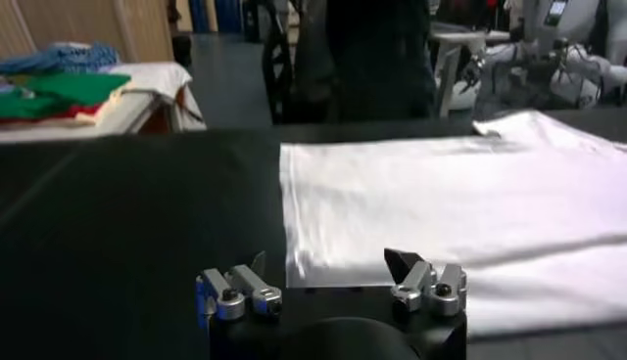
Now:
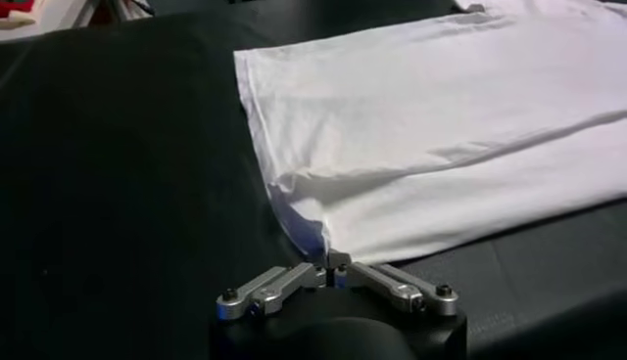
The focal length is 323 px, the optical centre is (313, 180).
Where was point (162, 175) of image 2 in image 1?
[164, 309]
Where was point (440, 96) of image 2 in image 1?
[482, 248]
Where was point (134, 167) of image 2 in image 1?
[138, 294]
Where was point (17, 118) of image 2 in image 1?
[42, 218]
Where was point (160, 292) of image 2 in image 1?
out of view
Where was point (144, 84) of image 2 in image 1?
[173, 196]
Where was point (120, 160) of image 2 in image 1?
[125, 283]
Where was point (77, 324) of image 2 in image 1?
out of view
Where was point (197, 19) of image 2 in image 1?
[237, 135]
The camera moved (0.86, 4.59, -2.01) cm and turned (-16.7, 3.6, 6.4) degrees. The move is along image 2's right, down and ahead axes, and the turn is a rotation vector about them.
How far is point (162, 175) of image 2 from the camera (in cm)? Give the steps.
Match in image 1: (164, 309)
Lens distortion: small
With the camera's turn undone = (164, 309) rotated by (16.7, -3.6, -6.4) degrees = (161, 227)
Parallax in y = 227 - 175 = 52 px
Pixels from centre = 227 - 180 = 47 px
Depth = (focal length * move down - pixels from centre * move ahead) / parallax = (323 * 4.59 - 47 * (-2.01)) / 52 = (1482.57 - (-94.47)) / 52 = 1577.04 / 52 = 30.3 cm
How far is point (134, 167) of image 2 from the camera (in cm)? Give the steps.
Match in image 1: (138, 294)
Lens distortion: small
With the camera's turn undone = (138, 294) rotated by (16.7, -3.6, -6.4) degrees = (132, 217)
Parallax in y = 217 - 167 = 50 px
Pixels from centre = 217 - 180 = 37 px
Depth = (focal length * move down - pixels from centre * move ahead) / parallax = (323 * 4.59 - 37 * (-2.01)) / 50 = (1482.57 - (-74.37)) / 50 = 1556.94 / 50 = 31.1 cm
